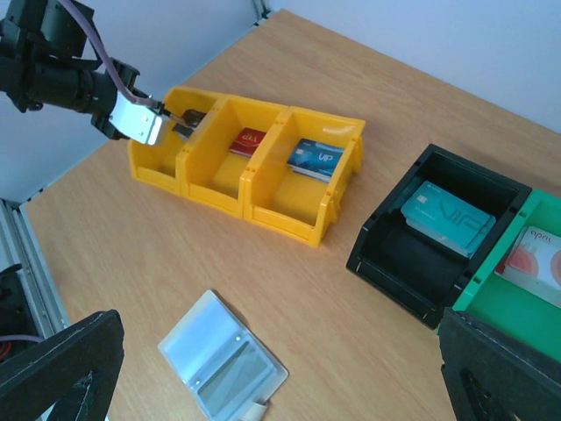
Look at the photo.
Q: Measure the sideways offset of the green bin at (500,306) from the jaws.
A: Approximately 24.9 centimeters to the right.
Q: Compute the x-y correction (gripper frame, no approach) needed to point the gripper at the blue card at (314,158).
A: Shift 5.0 centimeters to the right and 9.0 centimeters down.
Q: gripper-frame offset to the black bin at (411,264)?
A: Measured from the fingertips in the gripper's frame, the black bin at (411,264) lies 16.7 centimeters to the right, 18.4 centimeters down and 29.4 centimeters forward.
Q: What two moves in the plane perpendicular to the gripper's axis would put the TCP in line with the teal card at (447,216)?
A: To line the gripper up with the teal card at (447,216) in its own frame, it should move 20.4 centimeters to the right and 12.0 centimeters down.
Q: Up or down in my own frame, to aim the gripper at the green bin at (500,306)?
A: For pointing at the green bin at (500,306), the required vertical shift in gripper coordinates is down.
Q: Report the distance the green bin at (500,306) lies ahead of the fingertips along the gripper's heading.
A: 23.0 centimeters in the pointing direction.
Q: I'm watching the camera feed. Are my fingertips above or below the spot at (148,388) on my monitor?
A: In the shot, the fingertips are above the spot at (148,388).
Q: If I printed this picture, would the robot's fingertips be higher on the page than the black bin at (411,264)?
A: No.
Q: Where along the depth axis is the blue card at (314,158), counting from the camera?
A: Close to 52.8 centimeters.
